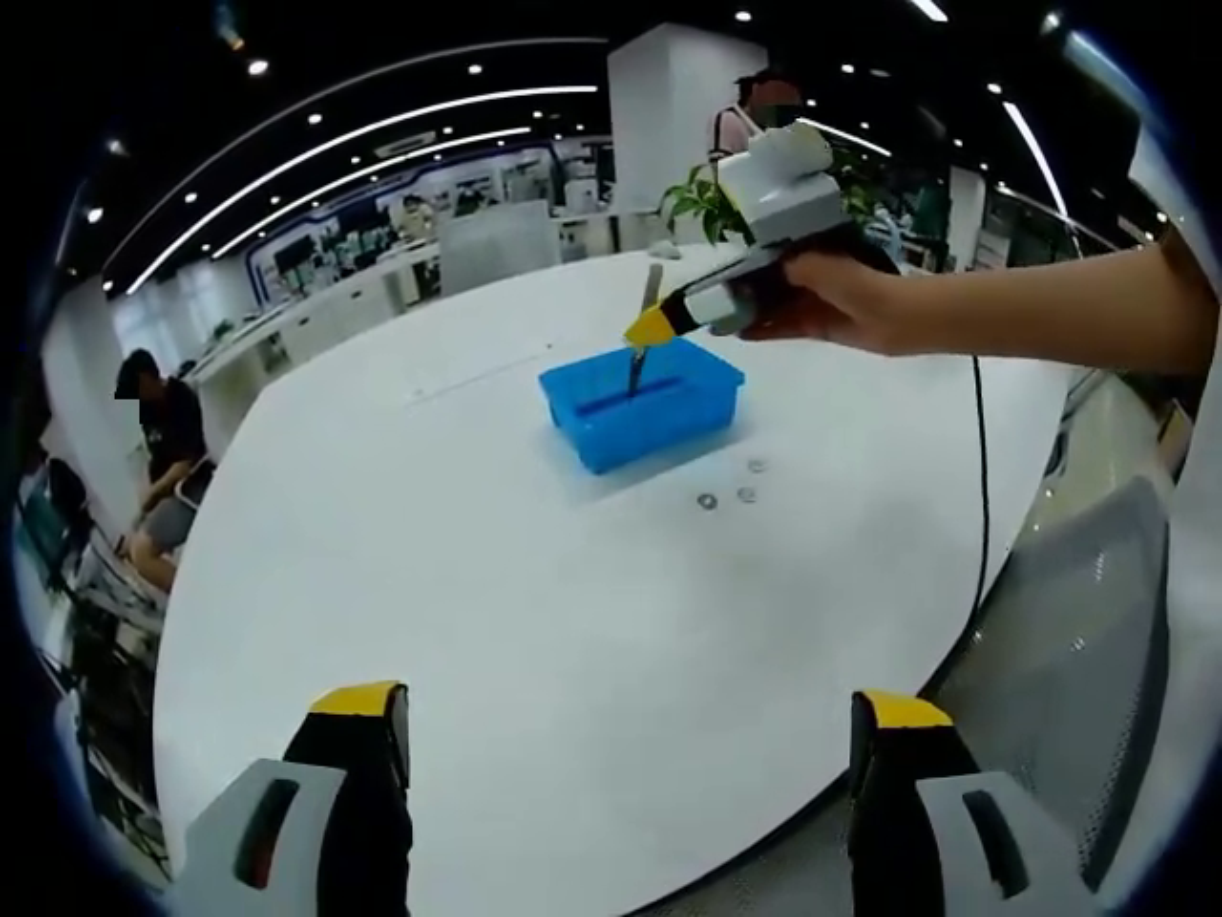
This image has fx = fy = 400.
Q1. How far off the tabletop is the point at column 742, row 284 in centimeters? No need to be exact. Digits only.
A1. 17

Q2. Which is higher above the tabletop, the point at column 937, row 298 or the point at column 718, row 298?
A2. point at column 937, row 298

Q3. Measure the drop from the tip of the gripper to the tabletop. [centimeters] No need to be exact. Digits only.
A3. 11

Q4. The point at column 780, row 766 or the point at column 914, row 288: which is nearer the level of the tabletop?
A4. point at column 780, row 766

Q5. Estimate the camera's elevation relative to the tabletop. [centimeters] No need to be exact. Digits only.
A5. 24

